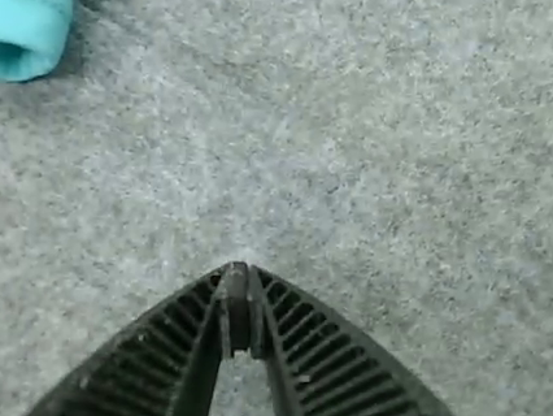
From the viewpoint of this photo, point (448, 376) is 0.15 m away.
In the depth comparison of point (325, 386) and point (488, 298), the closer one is point (325, 386).
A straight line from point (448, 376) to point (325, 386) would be 0.07 m long.
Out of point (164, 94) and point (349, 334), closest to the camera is point (349, 334).
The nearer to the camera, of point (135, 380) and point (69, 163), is point (135, 380).
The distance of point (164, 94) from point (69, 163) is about 0.03 m.
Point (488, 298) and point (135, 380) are 0.09 m apart.
